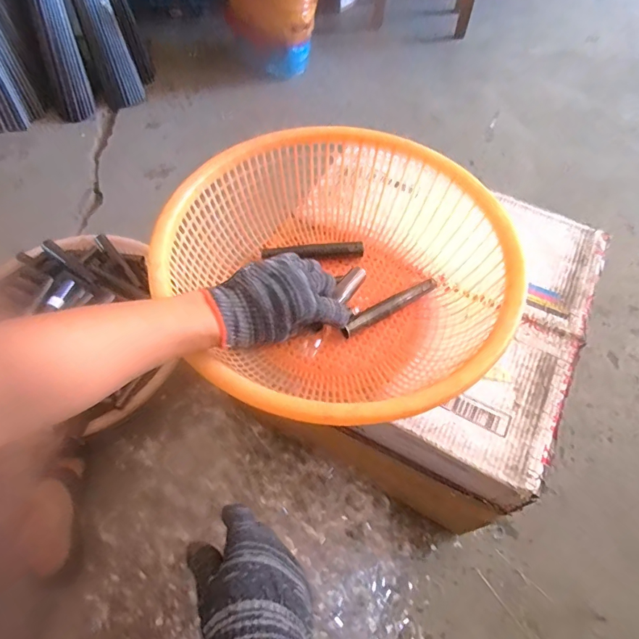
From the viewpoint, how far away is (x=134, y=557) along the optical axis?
664mm

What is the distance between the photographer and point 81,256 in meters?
0.830

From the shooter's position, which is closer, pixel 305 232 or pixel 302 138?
pixel 302 138

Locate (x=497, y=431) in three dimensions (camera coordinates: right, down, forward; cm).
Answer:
(20.6, 13.0, 50.8)

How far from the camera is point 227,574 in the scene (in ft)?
1.034

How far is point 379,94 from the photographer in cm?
131.6

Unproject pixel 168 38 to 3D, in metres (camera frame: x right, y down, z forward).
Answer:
(-0.508, -0.946, 1.471)

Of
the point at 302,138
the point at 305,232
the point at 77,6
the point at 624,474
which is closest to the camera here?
the point at 302,138

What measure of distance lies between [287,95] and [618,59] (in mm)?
1093

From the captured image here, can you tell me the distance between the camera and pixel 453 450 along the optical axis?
0.497 metres

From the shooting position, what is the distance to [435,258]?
0.610m

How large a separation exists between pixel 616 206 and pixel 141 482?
1.209 m

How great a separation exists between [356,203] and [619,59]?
4.540 ft

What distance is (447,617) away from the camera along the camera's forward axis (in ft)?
2.147

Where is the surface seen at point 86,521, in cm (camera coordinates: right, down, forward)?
(-37.0, 32.1, 69.5)

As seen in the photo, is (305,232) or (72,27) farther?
(72,27)

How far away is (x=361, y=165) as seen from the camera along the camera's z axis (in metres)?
0.622

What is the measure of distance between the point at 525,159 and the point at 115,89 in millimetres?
1191

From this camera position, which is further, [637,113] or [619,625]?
[637,113]

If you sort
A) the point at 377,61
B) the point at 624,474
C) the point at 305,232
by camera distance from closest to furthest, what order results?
the point at 305,232 → the point at 624,474 → the point at 377,61

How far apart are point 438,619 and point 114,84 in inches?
60.43

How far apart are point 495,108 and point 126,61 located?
1096 millimetres

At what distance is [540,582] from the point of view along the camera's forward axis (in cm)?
68.2
